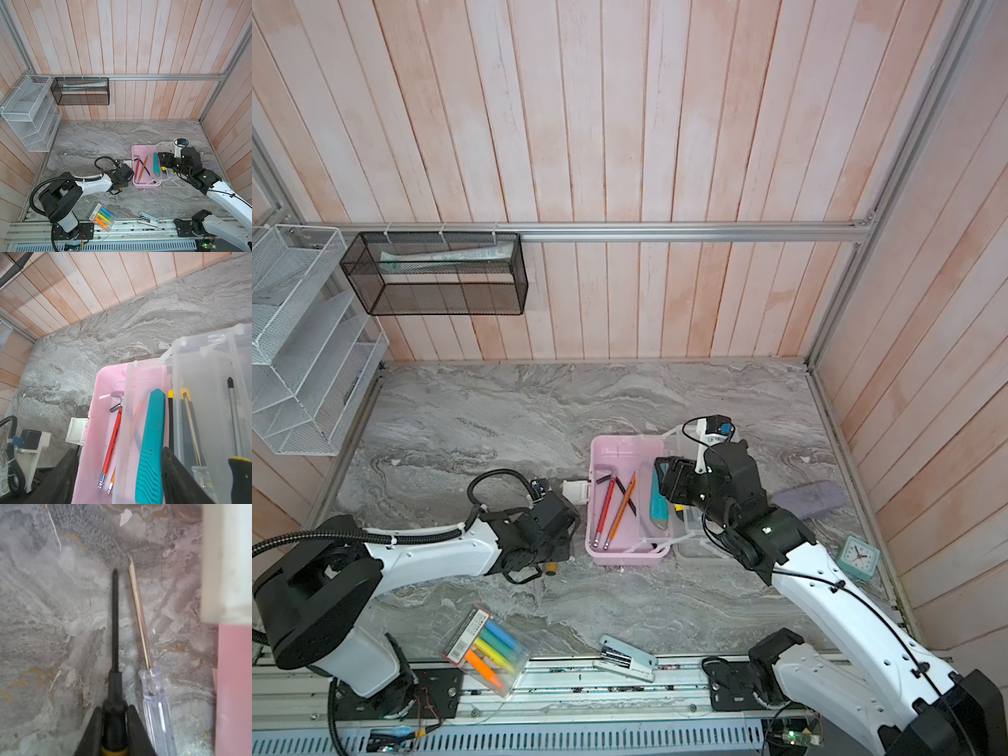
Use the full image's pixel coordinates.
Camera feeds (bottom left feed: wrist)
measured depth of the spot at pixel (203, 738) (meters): 0.11
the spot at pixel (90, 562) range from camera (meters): 0.10
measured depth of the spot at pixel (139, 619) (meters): 0.10
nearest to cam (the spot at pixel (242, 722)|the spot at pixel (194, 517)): spot at pixel (242, 722)
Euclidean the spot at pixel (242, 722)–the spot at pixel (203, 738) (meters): 0.04
